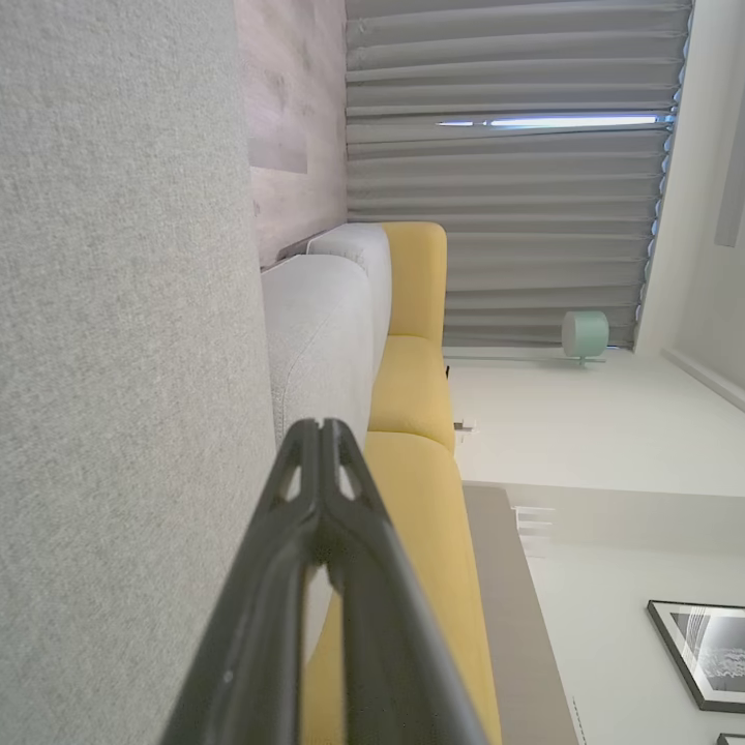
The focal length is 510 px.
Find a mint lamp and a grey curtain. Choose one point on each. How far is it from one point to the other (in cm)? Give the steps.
Mint lamp: pixel (585, 333), depth ≈ 302.2 cm
Grey curtain: pixel (502, 207), depth ≈ 332.4 cm
Offset in the image plane ≈ 95.4 cm
Depth offset = 332.4 - 302.2 = 30.2 cm
Distance = √(offset in the image plane² + depth offset²) = √(95.4² + 30.2²) = 100.1 cm
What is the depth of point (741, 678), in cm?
140.6
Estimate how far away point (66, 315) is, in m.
0.17
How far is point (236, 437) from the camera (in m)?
0.33
